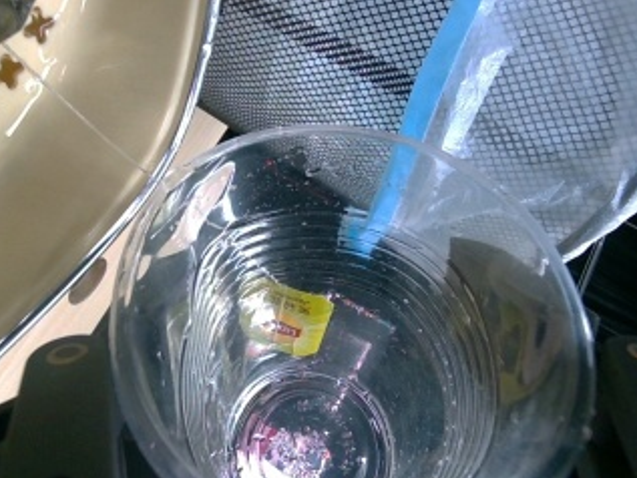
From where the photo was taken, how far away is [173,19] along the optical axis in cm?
9.0

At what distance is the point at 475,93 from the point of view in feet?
0.60

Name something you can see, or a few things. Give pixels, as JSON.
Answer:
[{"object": "clear plastic cup", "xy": [467, 300]}]

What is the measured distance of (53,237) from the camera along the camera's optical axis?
9.3 centimetres

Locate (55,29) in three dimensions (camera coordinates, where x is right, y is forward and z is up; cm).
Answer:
(-5.5, 8.6, 4.4)

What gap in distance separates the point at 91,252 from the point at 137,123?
3.2 centimetres

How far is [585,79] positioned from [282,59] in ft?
0.43

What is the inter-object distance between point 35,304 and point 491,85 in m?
0.18

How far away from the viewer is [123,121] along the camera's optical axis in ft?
0.33

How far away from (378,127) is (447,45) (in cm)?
5.1

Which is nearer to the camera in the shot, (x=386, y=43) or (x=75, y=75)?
(x=75, y=75)

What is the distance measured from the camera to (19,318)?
0.279 ft

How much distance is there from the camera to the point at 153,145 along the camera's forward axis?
0.342 feet

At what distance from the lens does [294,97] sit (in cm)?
22.6

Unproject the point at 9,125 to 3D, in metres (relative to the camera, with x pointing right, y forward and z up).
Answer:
(-0.066, 0.088, 0.024)

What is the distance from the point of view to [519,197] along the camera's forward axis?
199mm

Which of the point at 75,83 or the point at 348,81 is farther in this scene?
the point at 348,81

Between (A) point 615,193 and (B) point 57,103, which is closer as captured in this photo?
(B) point 57,103
